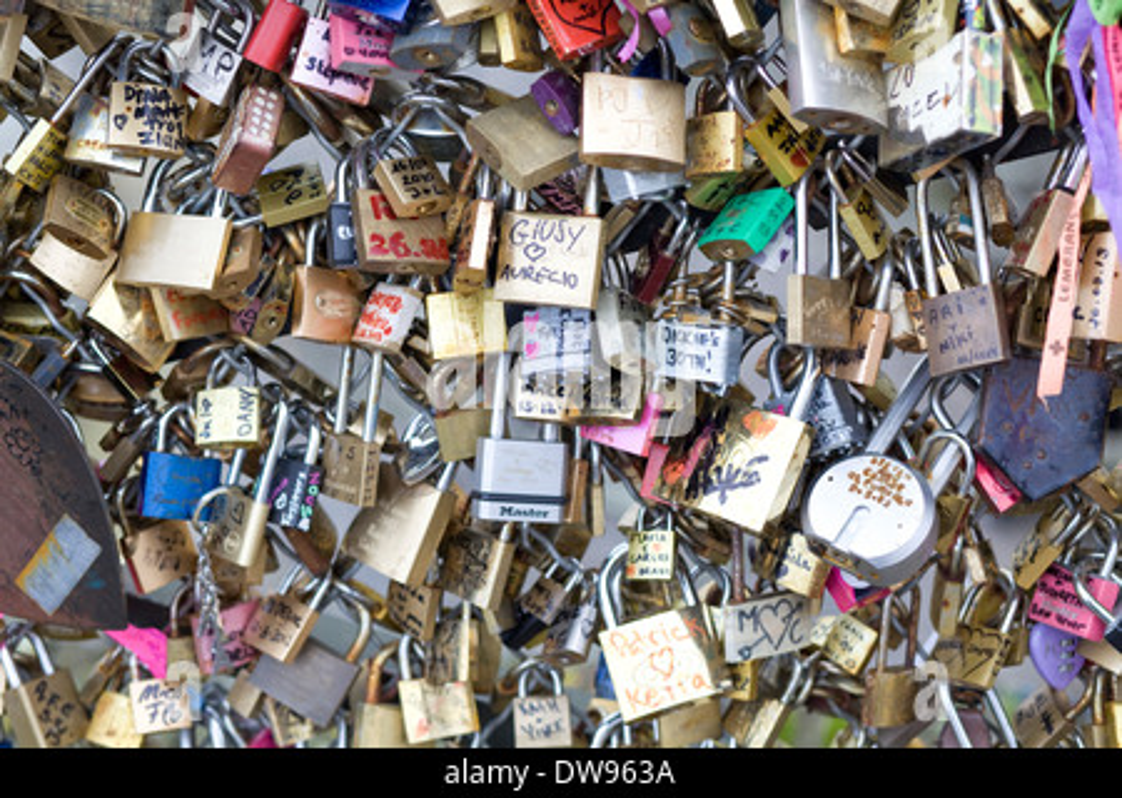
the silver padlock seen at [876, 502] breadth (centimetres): 6.2
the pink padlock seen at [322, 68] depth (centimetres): 101.7
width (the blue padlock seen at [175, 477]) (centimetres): 4.3
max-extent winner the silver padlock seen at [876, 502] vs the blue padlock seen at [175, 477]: silver padlock
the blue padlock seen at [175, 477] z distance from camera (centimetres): 111.9
